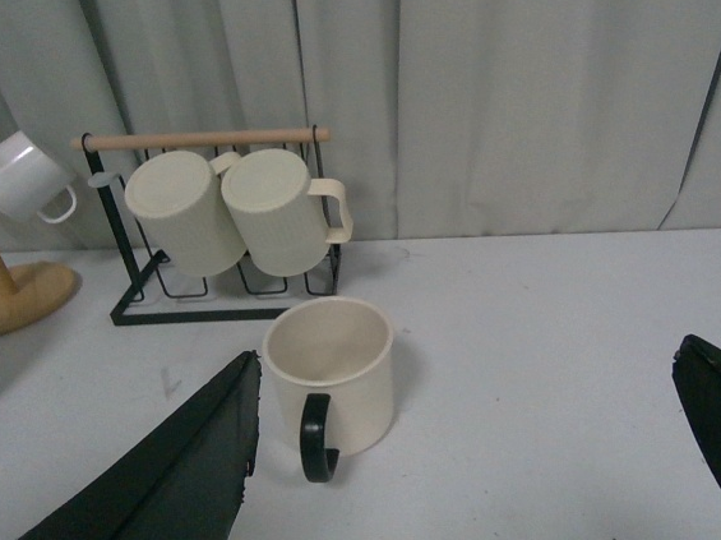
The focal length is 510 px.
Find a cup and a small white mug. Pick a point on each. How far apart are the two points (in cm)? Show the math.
Cup: at (326, 349), depth ≈ 43.1 cm
Small white mug: at (272, 195), depth ≈ 42.3 cm
Gap across the image ≈ 13.6 cm
Depth gap = 43.1 − 42.3 = 0.8 cm
Distance = √(gap across the image² + depth gap²) = √(13.6² + 0.8²) = 13.6 cm
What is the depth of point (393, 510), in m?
0.346
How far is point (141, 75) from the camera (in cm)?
51.9
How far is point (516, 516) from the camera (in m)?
0.340
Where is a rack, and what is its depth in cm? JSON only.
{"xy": [306, 138], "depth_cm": 48.6}
